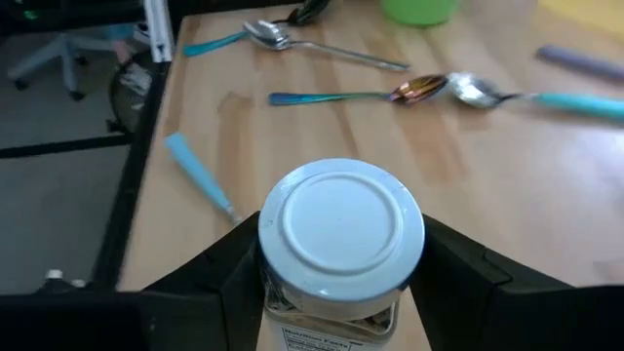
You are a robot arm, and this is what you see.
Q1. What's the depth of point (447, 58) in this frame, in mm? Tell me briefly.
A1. The camera sees point (447, 58) at a depth of 357 mm.

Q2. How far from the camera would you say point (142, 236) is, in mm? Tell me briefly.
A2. Point (142, 236) sits 241 mm from the camera.

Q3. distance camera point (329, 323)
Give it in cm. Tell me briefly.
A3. The distance between the lens and point (329, 323) is 8.9 cm.

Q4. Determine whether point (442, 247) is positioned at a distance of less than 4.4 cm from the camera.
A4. no

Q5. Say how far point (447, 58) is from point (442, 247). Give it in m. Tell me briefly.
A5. The distance separating point (447, 58) and point (442, 247) is roughly 0.335 m.

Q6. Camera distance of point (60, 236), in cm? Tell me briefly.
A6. The camera sees point (60, 236) at a depth of 118.5 cm.

